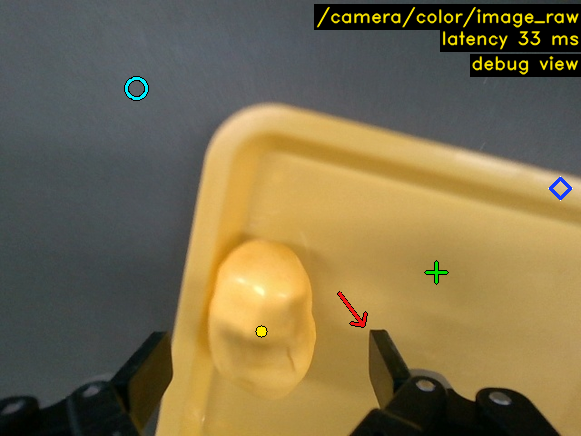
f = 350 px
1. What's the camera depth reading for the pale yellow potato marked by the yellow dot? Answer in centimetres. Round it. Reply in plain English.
Somewhere near 18 centimeters.
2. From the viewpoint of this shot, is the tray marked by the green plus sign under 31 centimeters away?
Yes
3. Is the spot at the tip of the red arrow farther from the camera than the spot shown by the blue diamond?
Yes
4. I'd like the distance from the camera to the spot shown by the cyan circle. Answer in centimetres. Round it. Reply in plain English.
Close to 21 centimeters.
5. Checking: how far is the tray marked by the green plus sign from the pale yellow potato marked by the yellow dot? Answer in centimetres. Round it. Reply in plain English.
Somewhere around 12 centimeters.
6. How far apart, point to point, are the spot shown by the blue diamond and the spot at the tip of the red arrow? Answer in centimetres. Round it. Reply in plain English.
I'd say 14 centimeters.
